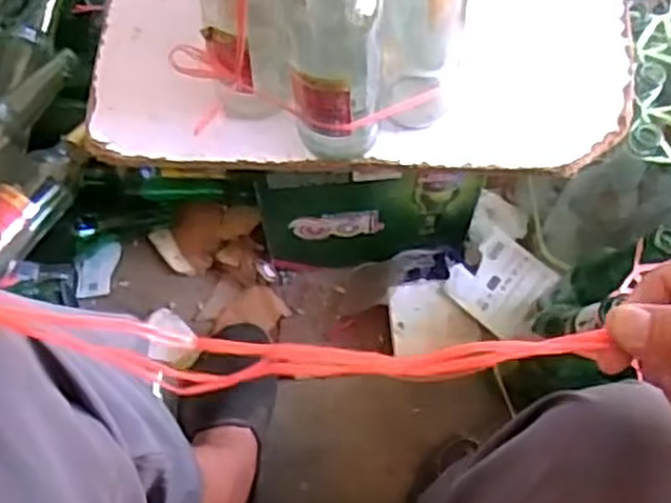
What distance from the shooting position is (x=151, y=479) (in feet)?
1.700

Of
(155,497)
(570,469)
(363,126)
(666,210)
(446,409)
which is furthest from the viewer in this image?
(446,409)

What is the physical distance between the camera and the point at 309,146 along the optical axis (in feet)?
2.086

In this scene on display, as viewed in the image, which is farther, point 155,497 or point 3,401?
point 155,497

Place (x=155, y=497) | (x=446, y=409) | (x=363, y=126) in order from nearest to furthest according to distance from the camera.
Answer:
(x=155, y=497) → (x=363, y=126) → (x=446, y=409)

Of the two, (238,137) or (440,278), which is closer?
(238,137)

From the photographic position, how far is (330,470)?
2.631 feet

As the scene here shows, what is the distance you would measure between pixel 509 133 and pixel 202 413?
393mm

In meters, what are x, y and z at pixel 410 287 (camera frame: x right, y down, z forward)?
(0.080, 0.039, 0.844)

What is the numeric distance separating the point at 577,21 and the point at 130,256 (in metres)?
0.533

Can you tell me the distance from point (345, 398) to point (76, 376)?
1.409 ft

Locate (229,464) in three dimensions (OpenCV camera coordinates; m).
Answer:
(-0.095, 0.191, 0.696)

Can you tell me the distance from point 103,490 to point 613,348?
0.274m

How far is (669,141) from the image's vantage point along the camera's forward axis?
698 mm

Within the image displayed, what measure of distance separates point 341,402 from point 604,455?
1.589 ft

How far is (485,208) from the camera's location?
2.980 ft

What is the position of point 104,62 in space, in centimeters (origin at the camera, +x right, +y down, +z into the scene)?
(-20.1, -16.3, 68.6)

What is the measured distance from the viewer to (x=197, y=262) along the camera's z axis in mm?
897

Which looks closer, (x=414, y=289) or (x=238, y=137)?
(x=238, y=137)

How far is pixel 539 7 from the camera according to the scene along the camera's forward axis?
70.7 centimetres

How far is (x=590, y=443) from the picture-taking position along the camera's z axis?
0.357 metres

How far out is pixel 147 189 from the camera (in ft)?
2.937

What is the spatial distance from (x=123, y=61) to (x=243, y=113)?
122 mm
